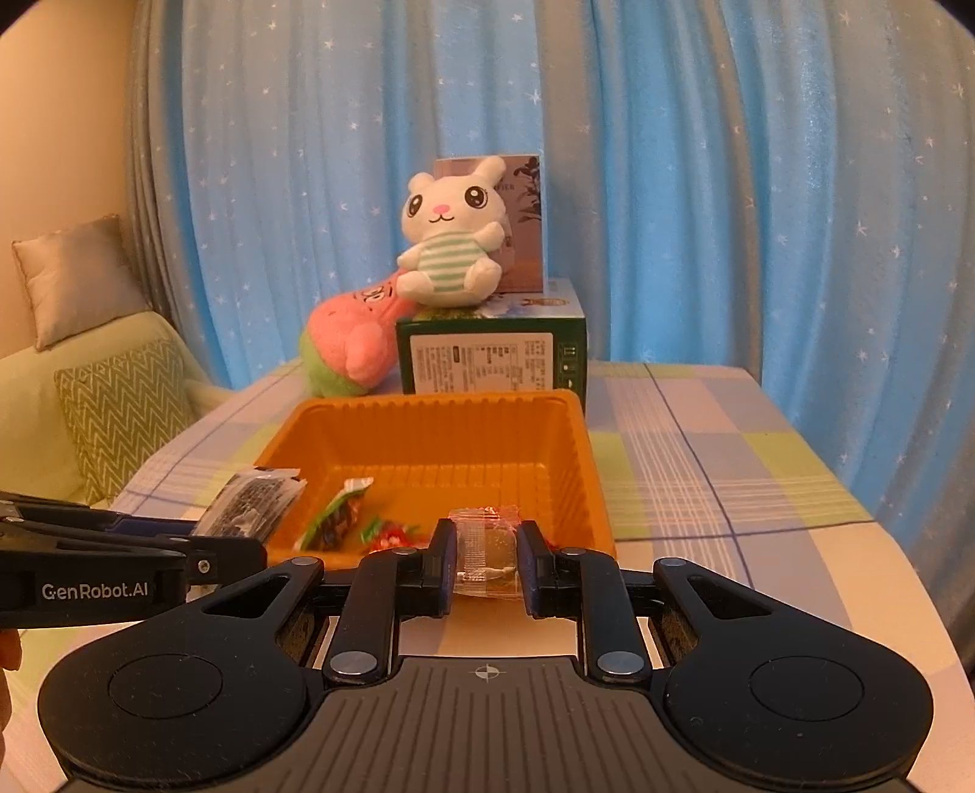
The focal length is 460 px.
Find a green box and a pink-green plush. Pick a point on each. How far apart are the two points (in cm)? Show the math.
Green box: pixel (526, 340), depth ~ 46.5 cm
Pink-green plush: pixel (347, 345), depth ~ 54.4 cm
Gap in the image plane ~ 21.4 cm
Depth gap = 54.4 - 46.5 = 7.9 cm
Total distance = sqrt(gap in the image plane**2 + depth gap**2) = sqrt(21.4**2 + 7.9**2) = 22.8 cm
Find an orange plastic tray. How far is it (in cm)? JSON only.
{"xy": [434, 455], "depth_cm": 43.5}
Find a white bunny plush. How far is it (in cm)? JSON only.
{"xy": [451, 216], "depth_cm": 46.0}
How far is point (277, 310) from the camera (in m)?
1.115
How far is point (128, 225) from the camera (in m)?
1.130
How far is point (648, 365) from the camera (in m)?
0.673
